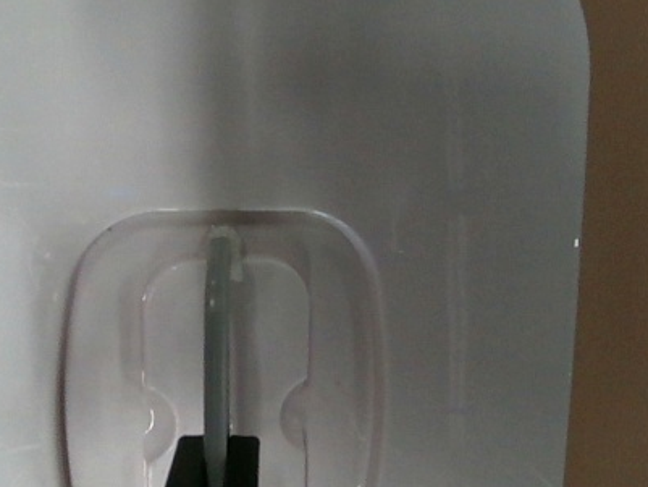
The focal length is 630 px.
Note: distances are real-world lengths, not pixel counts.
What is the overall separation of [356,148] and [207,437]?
3.84 inches

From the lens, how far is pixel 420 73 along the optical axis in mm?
200

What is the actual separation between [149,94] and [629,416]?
0.377 metres

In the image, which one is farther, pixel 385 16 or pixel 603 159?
pixel 603 159

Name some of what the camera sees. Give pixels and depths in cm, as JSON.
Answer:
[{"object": "thin upright handle", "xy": [218, 329], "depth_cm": 17.4}]

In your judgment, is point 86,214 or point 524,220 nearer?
point 86,214

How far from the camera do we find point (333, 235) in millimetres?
201

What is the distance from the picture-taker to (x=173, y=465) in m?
0.142

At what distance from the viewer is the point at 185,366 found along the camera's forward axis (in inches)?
7.46

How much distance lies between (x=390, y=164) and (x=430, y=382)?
0.242 feet

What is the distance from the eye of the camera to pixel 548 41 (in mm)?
206

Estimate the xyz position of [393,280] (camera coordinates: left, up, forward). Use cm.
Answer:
(-2.2, -1.2, 20.7)

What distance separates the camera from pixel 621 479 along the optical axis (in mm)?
427

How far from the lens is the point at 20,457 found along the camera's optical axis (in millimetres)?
182

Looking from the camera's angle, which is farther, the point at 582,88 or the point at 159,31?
the point at 582,88

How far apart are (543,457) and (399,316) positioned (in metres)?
0.073

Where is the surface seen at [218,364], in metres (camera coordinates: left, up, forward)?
(0.029, -0.033, 0.170)

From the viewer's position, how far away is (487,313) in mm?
215
